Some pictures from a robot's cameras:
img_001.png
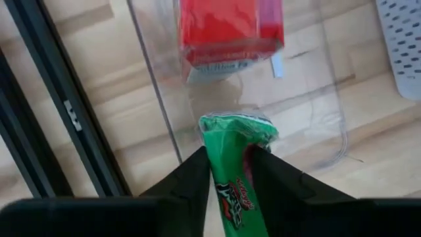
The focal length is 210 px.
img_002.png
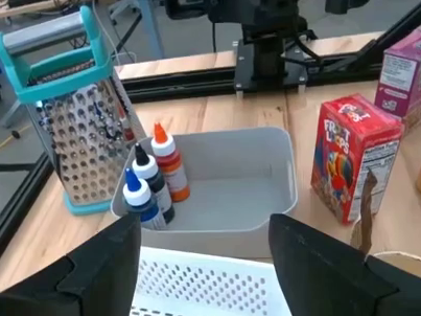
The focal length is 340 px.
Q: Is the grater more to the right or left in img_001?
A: right
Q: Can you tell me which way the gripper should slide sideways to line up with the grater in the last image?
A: left
